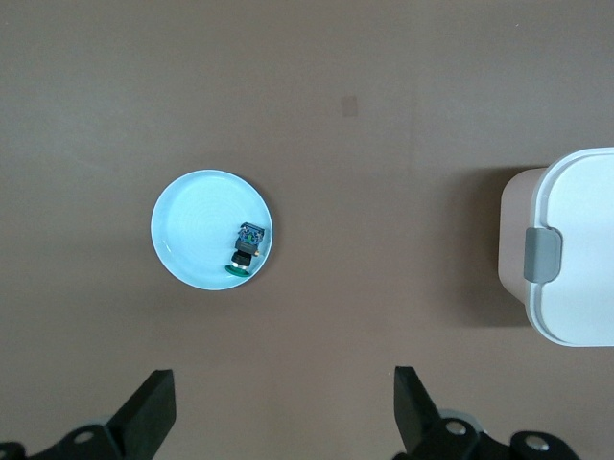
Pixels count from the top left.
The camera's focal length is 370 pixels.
[request] Could you estimate how far the box seen at (585,249) is from the camera? Round it.
[reply] Depth: 42 cm.
[request] At what distance from the camera does the small green-topped switch seen at (247,247) appear? Round it.
[reply] Estimated at 55 cm.
[request] More than 80 cm between the camera and the light blue plate seen at (196,225)? Return a boolean.
[reply] false
[request] Find the distance between point (198,353) and the camera. Round it.
[reply] Close to 61 cm.
